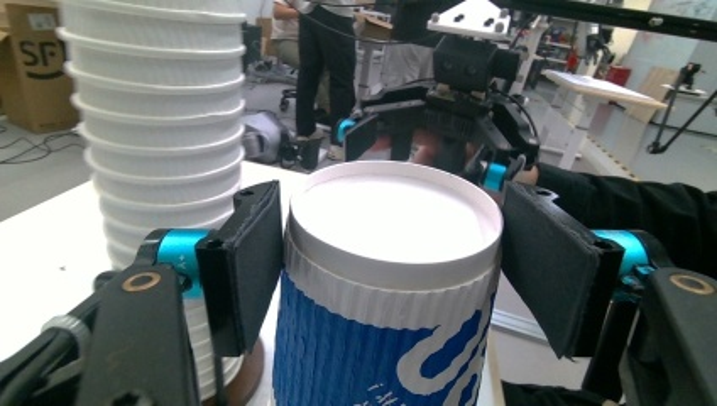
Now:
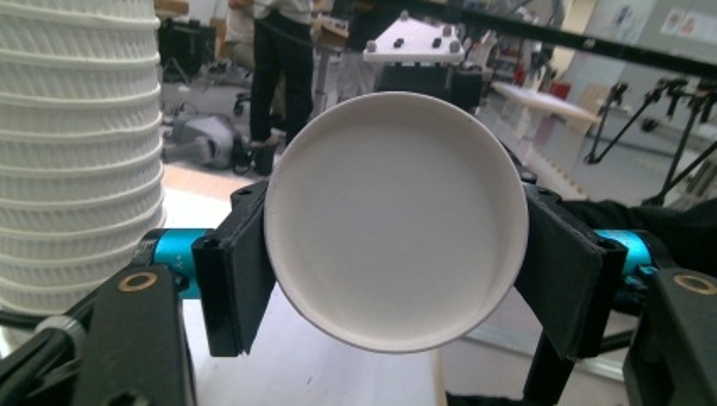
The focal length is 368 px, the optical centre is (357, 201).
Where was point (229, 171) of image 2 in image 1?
[276, 165]
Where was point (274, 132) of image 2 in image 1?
[319, 127]
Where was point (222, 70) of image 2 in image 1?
[268, 67]
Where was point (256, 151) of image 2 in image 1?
[302, 145]
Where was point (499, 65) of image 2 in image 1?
[550, 51]
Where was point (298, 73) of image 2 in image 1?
[342, 67]
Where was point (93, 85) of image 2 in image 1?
[196, 73]
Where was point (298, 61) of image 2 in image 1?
[342, 56]
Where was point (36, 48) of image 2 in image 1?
[154, 43]
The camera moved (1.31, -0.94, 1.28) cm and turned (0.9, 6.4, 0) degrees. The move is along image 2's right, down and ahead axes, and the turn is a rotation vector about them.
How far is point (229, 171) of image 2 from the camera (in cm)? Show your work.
Same point in image 1: (276, 165)
Lens distortion: small
Without the rotation = (276, 165) rotated by (-0.9, -6.4, 0) degrees = (232, 170)
Disparity in x = 232 - 229 = 3 px, too small to triangulate
Estimated depth ~ 199.8 cm
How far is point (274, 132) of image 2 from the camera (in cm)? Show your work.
Same point in image 1: (319, 127)
Lens distortion: small
Without the rotation = (319, 127) rotated by (-0.9, -6.4, 0) degrees = (277, 132)
Disparity in x = 277 - 274 = 3 px, too small to triangulate
Estimated depth ~ 249.1 cm
